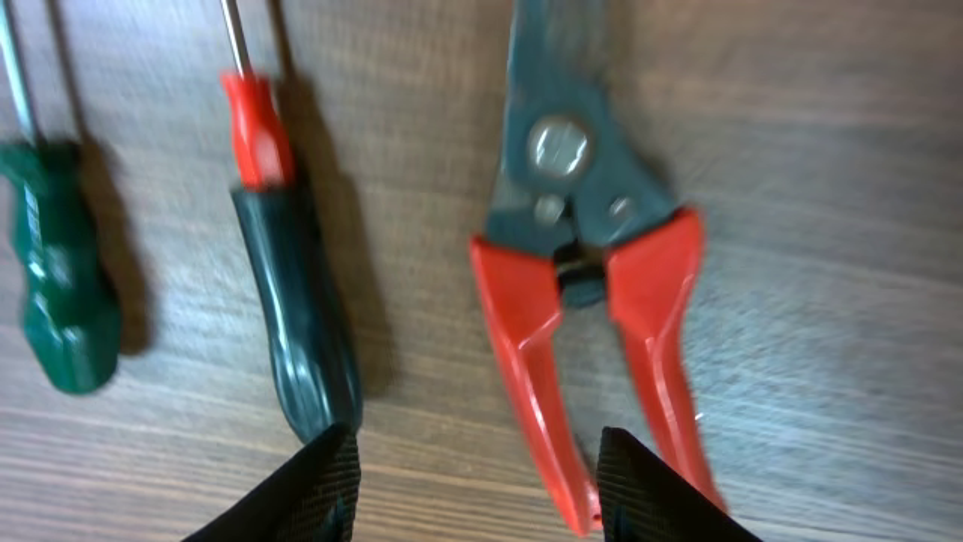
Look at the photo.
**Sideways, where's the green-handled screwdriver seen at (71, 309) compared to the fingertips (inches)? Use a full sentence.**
I need to move sideways to line up with the green-handled screwdriver seen at (71, 309), and the move is 4.2 inches left.

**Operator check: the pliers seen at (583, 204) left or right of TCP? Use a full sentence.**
To center on the pliers, the arm must translate right.

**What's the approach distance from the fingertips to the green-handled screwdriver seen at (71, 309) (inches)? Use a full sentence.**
In the pointing direction, the distance still to close between the jaws and the green-handled screwdriver seen at (71, 309) is 1.6 inches.

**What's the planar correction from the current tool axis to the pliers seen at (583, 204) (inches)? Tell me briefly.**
Move 0.9 inches right and 1.6 inches up.

